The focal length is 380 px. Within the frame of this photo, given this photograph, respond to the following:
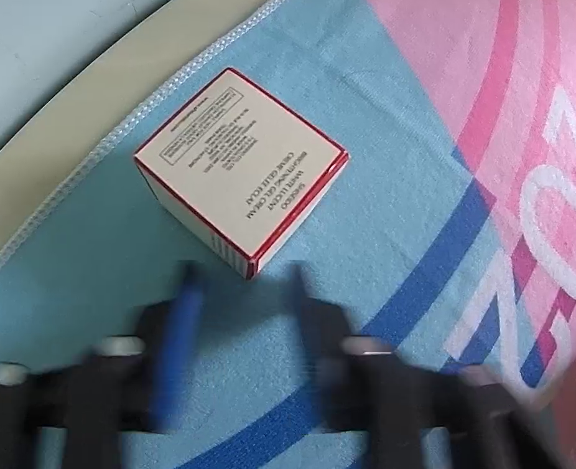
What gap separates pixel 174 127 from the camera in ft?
0.346

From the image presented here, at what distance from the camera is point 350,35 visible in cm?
16.5

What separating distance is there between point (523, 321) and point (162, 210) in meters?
0.158

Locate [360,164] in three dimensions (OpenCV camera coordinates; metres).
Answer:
(0.029, -0.027, 0.150)

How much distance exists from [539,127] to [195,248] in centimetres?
18.2

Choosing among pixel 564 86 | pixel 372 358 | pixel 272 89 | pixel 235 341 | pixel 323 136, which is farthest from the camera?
pixel 564 86

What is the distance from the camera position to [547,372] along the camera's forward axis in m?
0.140

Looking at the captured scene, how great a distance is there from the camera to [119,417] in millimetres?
58

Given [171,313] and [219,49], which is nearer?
[171,313]

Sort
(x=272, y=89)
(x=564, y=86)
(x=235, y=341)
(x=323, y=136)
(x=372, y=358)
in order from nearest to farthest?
(x=372, y=358) < (x=323, y=136) < (x=235, y=341) < (x=272, y=89) < (x=564, y=86)

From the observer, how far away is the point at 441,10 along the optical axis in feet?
0.587

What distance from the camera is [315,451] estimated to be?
0.404 feet

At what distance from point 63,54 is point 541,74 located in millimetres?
262

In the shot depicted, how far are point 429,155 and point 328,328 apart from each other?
0.334 feet

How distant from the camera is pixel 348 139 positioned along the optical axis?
151 mm

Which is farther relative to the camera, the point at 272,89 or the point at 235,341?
the point at 272,89

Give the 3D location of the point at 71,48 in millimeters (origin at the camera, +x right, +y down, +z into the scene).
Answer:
(-101, -86, 144)

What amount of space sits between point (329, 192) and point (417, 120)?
2.17 inches

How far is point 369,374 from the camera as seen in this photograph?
7.0 cm

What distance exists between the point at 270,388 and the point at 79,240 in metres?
0.088

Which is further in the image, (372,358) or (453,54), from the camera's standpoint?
(453,54)

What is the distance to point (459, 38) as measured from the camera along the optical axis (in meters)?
0.175

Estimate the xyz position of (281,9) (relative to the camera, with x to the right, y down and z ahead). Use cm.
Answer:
(-0.1, -10.8, 16.4)
